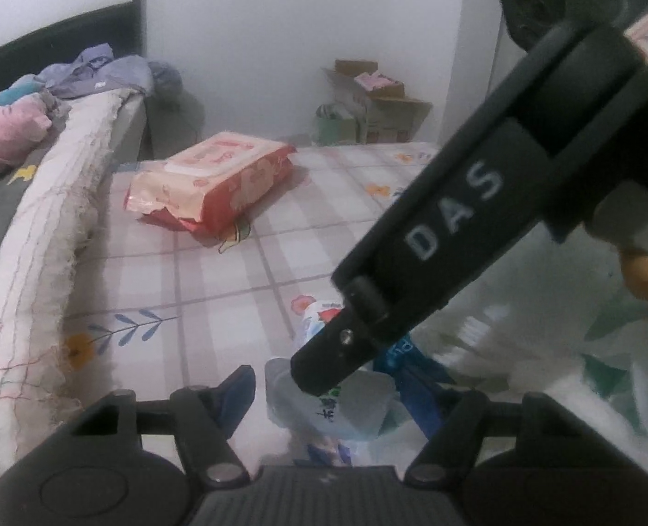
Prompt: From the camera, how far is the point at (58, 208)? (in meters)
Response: I'd estimate 0.254 meters.

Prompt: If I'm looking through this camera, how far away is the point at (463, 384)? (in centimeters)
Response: It's about 15.0 centimeters away.

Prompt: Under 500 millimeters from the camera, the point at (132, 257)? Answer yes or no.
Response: Yes.

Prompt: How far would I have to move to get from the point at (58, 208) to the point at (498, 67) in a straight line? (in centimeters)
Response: 188.3 centimeters or so.

